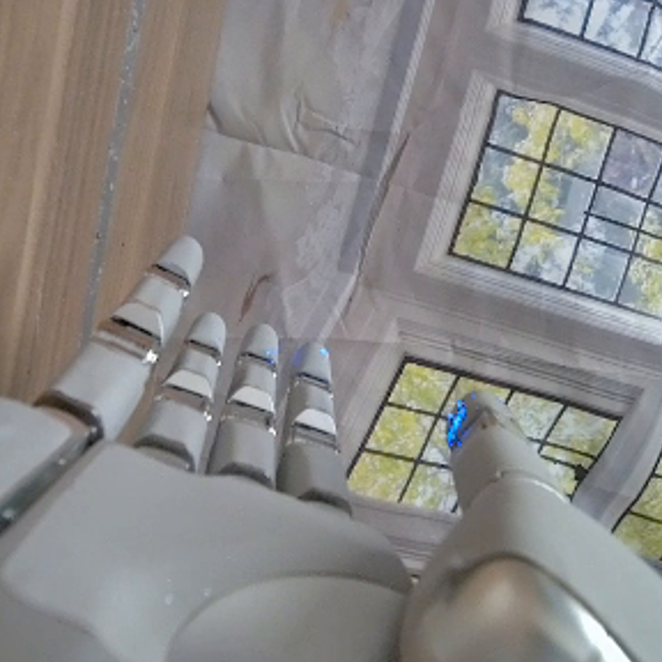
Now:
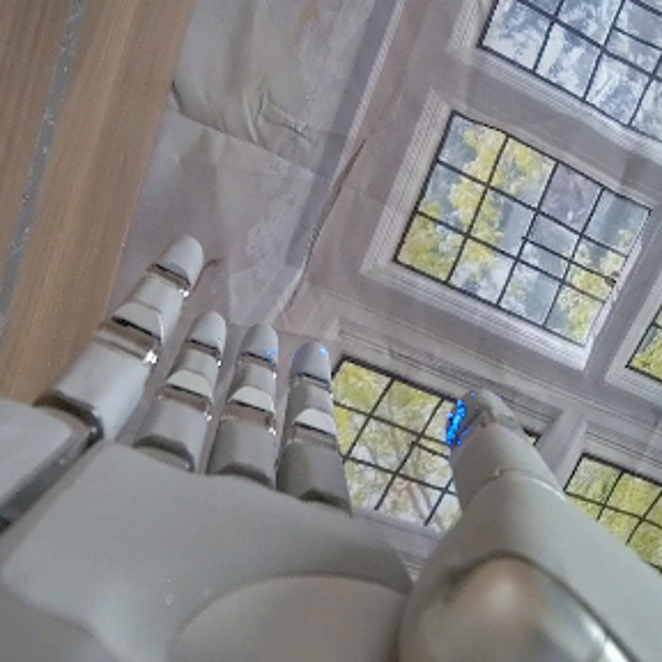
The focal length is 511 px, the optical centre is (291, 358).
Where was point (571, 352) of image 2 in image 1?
[647, 327]
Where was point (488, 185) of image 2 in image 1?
[543, 162]
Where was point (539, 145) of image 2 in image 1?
[593, 114]
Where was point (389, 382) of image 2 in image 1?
[455, 379]
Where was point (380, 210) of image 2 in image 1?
[431, 203]
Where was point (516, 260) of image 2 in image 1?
[579, 237]
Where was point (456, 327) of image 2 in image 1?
[521, 314]
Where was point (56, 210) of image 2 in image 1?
[121, 246]
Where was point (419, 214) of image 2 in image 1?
[472, 202]
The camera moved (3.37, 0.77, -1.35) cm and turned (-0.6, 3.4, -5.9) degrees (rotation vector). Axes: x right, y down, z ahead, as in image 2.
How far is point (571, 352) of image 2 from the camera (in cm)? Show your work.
Match in image 1: (647, 327)
Lens distortion: small
Corrected for the turn = (647, 327) rotated by (0.6, -3.4, 5.9) degrees = (605, 357)
Parallax in x = 605 - 571 = 34 px
Pixels from centre = 605 - 291 = 314 px
Depth = (focal length * move right - pixels from centre * move ahead) / parallax = (511 * 3.37 - 314 * (-1.35)) / 34 = (1722.07 - (-423.9)) / 34 = 2145.97 / 34 = 63.1 cm
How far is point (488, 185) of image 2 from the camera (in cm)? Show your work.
Match in image 1: (543, 162)
Lens distortion: small, but non-square pixels can throw off triangulation
Depth ~ 57.4 cm
